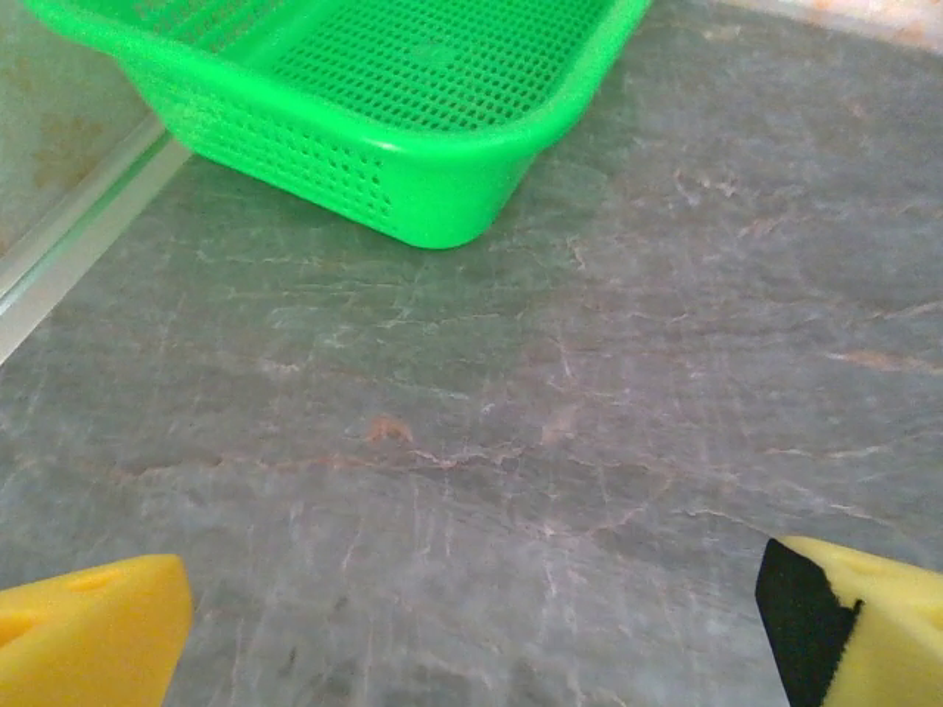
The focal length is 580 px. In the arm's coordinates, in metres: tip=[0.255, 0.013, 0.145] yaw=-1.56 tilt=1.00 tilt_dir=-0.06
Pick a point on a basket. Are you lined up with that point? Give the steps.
Basket: at (404, 114)
Going straight down, the gripper lands at: (436, 644)
Gap right in the image ≈ -0.027 m
Gap up in the image ≈ 0.287 m
Image right, in the arm's axes = (cos(yaw), sin(yaw)) = (cos(-1.56), sin(-1.56)) = (0.011, -1.000)
Image up, in the arm's axes = (-sin(yaw), cos(yaw)) = (1.000, 0.011)
Move = gap right · image right + gap up · image up = -0.027 · (0.011, -1.000) + 0.287 · (1.000, 0.011) = (0.287, 0.030) m
Target = tip + move = (0.255, 0.013) + (0.287, 0.030) = (0.542, 0.043) m
Length of the move = √(0.287² + 0.030²) = 0.289 m
Lined up (within 0.02 m)? 0.289 ≥ 0.02, so no
